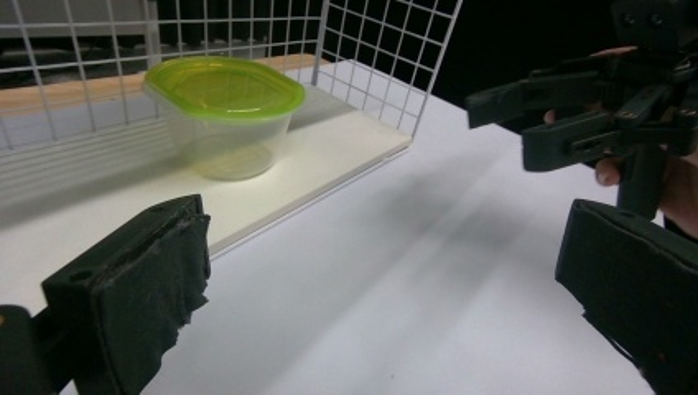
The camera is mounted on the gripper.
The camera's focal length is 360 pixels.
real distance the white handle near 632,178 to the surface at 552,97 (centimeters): not in view
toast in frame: no
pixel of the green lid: 224,116
